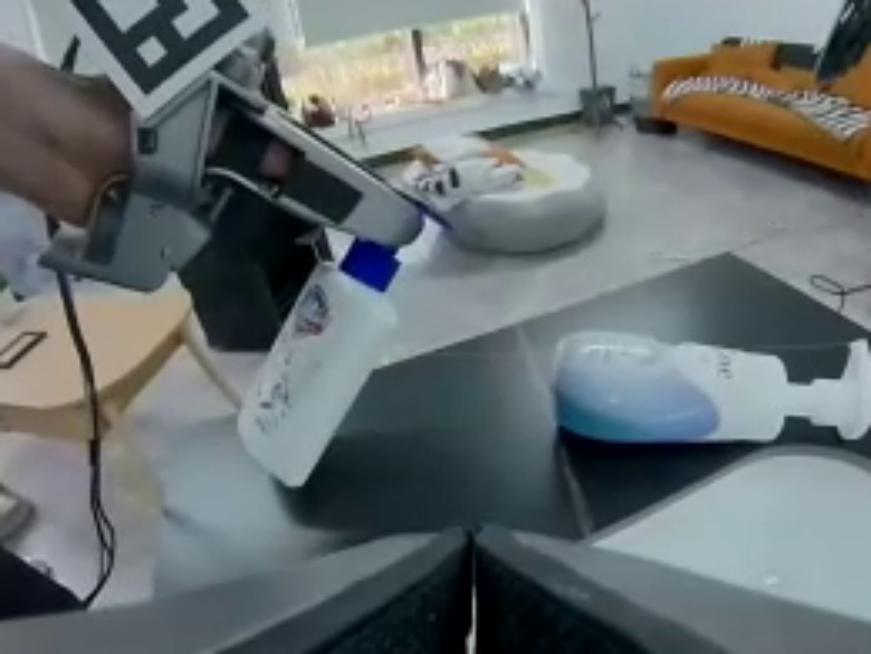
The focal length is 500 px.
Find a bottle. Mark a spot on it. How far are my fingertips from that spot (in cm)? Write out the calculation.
Where the fingertips would meet: pixel (448, 520), depth ≈ 10.7 cm
Bottle: pixel (621, 387), depth ≈ 24.9 cm
Ahead = object depth - fingertip depth = 24.9 - 10.7 = 14.2 cm
Right of the fingertips ≈ 7.9 cm
Down from the fingertips ≈ 0.0 cm
Distance = √(ahead² + right² + down²) = √(14.2² + 7.9² + 0.0²) = 16.2 cm
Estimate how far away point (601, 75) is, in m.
3.81
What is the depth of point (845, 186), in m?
2.34
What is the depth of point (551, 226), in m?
2.04
